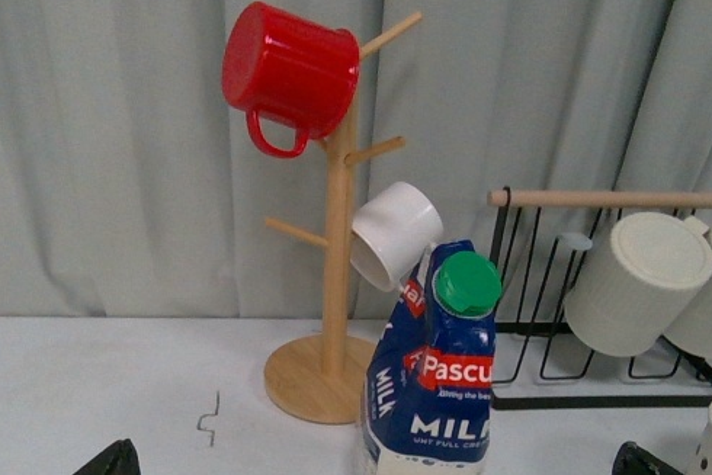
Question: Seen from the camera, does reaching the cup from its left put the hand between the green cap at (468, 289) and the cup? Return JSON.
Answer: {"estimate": "no"}

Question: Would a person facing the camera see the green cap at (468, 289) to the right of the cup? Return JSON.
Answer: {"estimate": "no"}

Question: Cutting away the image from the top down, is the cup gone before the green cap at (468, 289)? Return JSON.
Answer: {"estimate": "yes"}

